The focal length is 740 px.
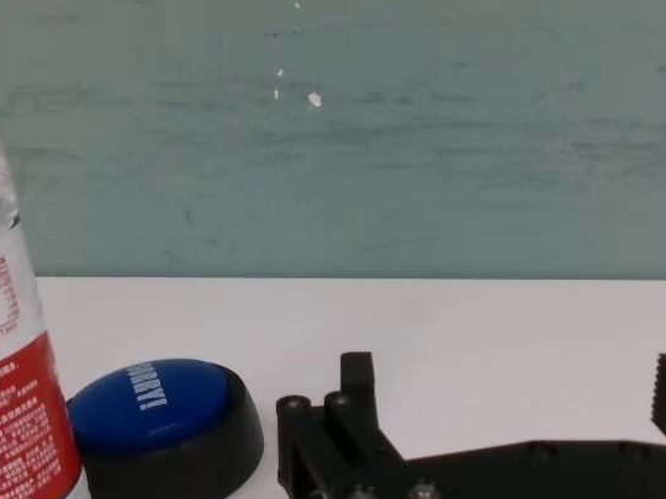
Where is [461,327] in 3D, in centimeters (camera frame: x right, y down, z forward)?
(7.4, 4.4, 42.6)

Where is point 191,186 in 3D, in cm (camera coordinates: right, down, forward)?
(-10.0, -4.5, 53.0)

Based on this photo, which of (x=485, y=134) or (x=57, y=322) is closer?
(x=485, y=134)

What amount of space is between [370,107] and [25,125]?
10.19 inches

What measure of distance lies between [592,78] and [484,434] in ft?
0.752

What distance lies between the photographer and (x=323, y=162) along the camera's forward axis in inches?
19.58

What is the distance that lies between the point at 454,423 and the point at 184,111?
0.293 metres

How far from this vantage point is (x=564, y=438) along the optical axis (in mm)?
315

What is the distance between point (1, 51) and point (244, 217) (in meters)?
0.208

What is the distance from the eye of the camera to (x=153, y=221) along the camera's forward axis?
1.798 ft

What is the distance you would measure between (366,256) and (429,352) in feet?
0.415

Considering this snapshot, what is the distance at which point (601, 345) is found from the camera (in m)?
0.389

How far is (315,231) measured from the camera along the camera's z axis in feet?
1.692

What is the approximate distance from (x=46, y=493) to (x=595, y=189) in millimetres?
355

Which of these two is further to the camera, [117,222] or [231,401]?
[117,222]

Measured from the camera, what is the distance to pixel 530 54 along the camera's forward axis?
441 millimetres

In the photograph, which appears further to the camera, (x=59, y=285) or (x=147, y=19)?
(x=59, y=285)

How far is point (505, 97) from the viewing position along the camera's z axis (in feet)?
1.487

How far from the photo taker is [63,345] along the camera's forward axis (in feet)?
1.492

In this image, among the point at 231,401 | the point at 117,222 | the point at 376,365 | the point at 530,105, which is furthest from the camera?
the point at 117,222

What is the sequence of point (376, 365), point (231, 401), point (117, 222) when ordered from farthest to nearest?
point (117, 222) → point (376, 365) → point (231, 401)

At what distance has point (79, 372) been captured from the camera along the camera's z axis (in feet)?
1.367

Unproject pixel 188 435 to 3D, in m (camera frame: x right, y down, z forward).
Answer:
(-0.055, 0.071, 0.284)
